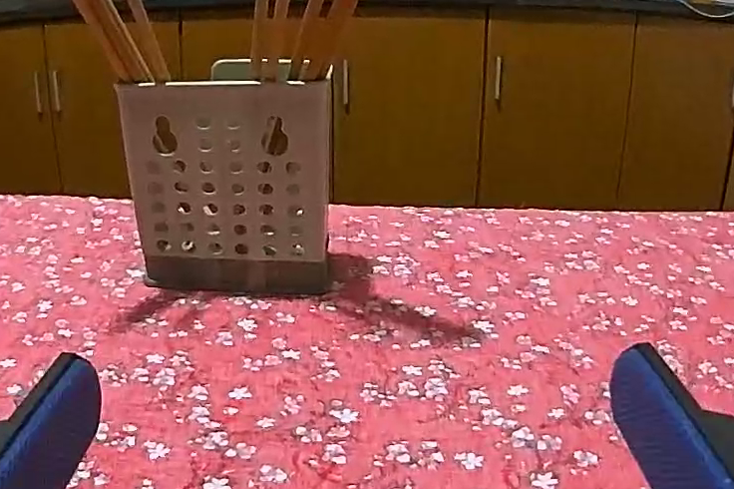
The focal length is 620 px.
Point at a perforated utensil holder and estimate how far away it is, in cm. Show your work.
Position in the image: (227, 166)
Edges: (130, 188), (329, 186)
Size in the image = sqrt((329 - 130)^2 + (188 - 186)^2) = 199 px
Physical size ≈ 13.3 cm
Depth = focal length * physical size / size in the image = 620 * 13.3 / 199 = 41.4 cm
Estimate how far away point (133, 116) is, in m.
0.368
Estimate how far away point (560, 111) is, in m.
1.575
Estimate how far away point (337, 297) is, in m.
0.408
